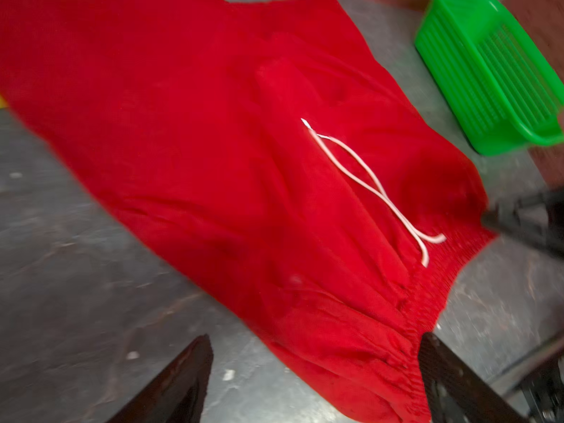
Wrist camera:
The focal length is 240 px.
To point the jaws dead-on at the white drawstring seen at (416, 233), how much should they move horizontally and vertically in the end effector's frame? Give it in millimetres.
right: 139, down: 84
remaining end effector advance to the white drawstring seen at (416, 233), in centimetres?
21.3
